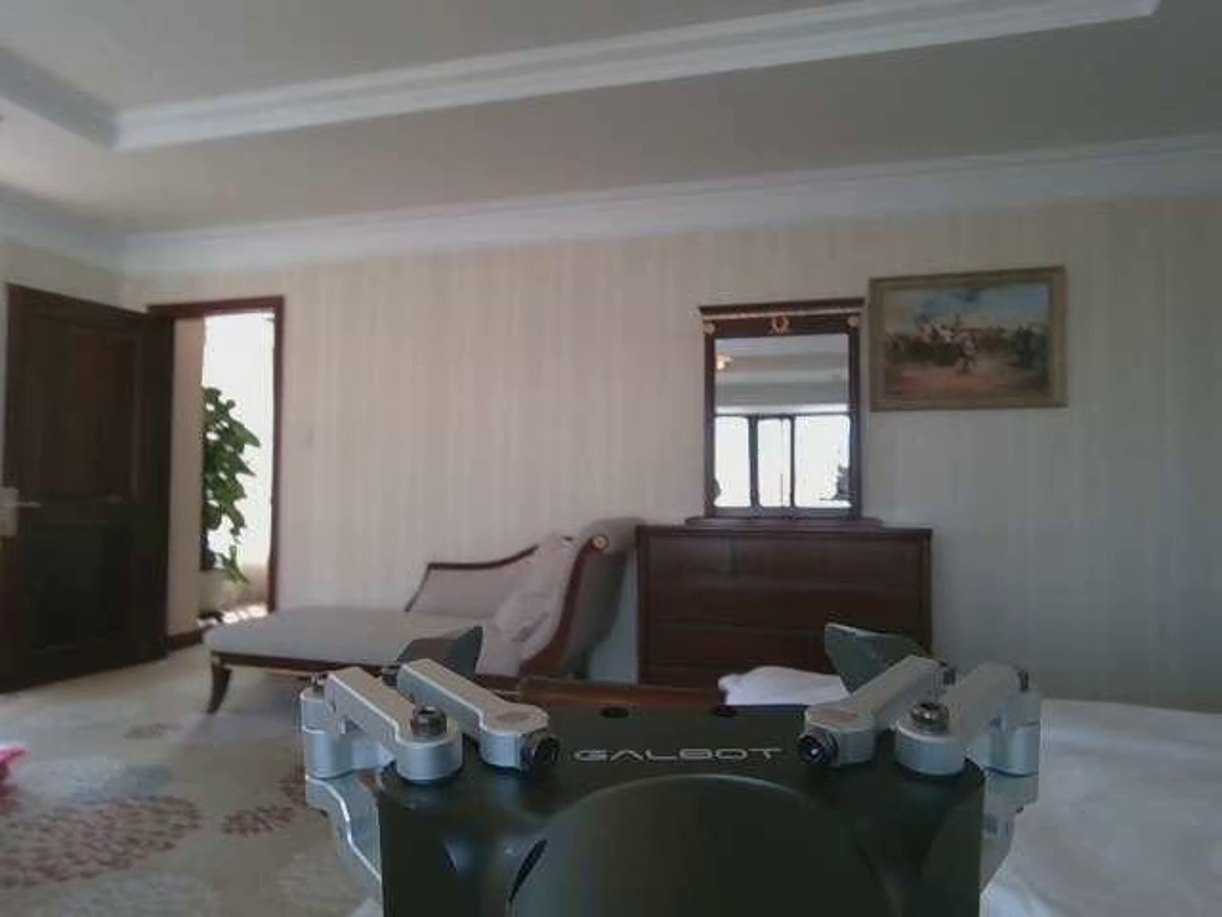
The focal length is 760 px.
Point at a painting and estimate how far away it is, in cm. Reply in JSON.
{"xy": [957, 339], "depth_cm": 335.5}
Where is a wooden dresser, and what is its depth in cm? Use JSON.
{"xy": [739, 597], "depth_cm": 308.1}
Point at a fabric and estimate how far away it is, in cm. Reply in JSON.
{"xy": [1117, 839], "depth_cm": 84.4}
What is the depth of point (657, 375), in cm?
368.9
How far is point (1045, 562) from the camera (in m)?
3.250
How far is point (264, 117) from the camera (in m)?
3.083
